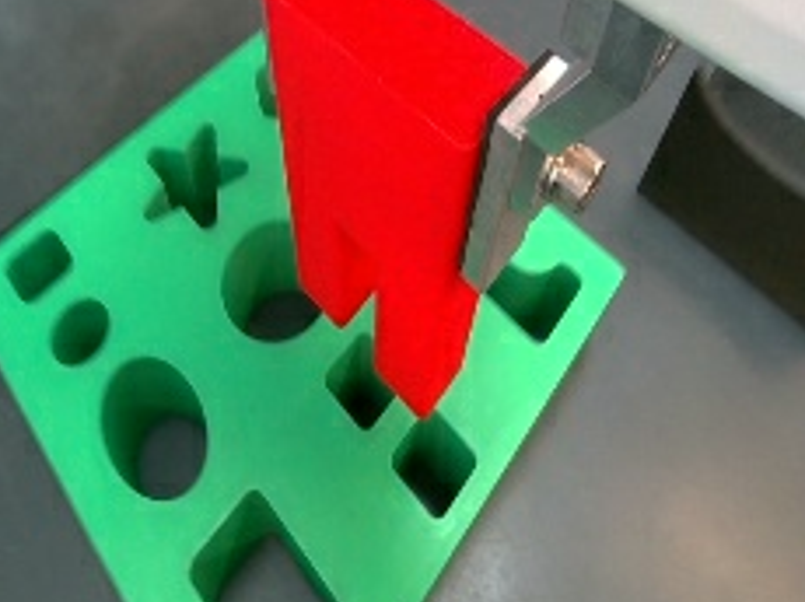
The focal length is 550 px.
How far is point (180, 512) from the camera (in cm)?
21.2
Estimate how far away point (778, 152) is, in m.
0.337
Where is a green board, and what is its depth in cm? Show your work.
Pixel: (159, 285)
Edges: (10, 235), (471, 522)
Size in the image = √((471 − 10)² + (522 − 235)²) = 543 px
Real size ≈ 23.9 cm
Depth = focal length × real size ÷ size in the image = 550 × 23.9 ÷ 543 = 24.2 cm
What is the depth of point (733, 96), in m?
0.347
